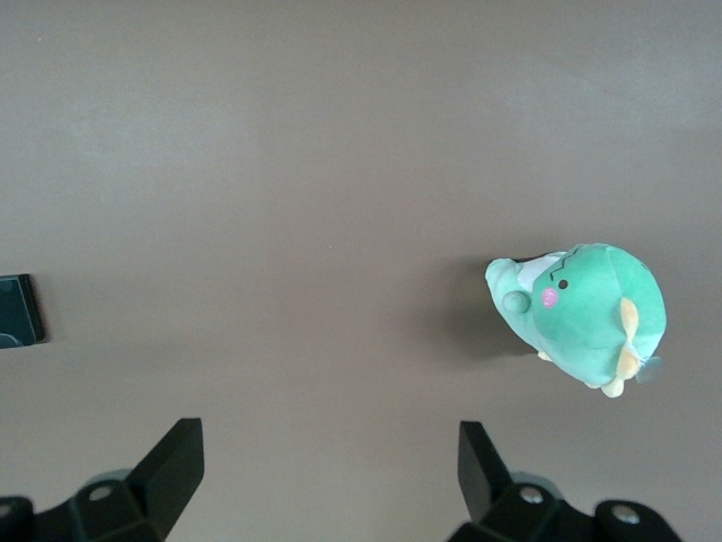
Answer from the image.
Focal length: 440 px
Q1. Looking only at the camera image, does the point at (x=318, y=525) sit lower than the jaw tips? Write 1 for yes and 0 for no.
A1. 1

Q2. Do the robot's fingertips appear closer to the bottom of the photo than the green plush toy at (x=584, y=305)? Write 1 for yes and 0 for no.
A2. 1

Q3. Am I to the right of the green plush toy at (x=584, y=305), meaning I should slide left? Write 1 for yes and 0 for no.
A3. 0

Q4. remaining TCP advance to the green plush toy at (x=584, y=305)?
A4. 7.6 in

